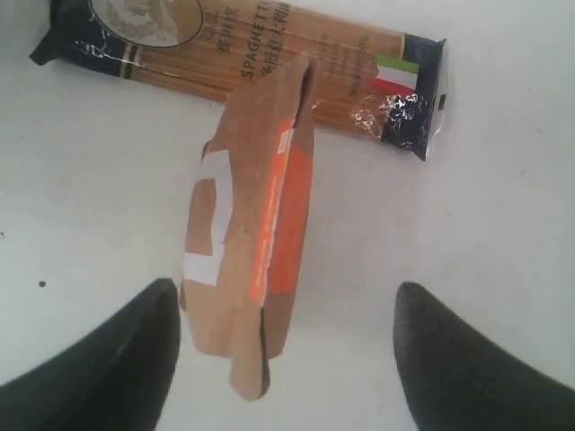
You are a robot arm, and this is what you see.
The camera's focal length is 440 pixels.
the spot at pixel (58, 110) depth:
12.3 in.
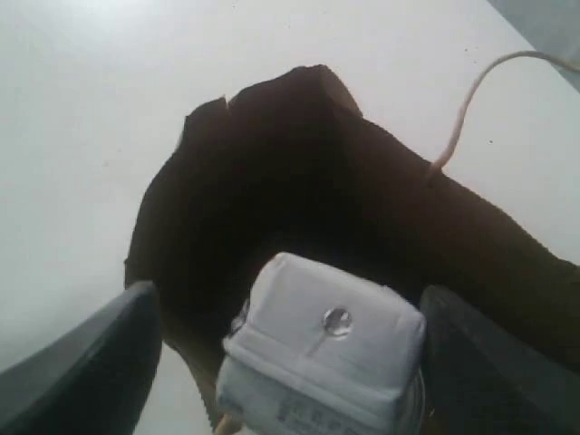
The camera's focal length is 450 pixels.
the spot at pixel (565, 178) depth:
19.0 in.
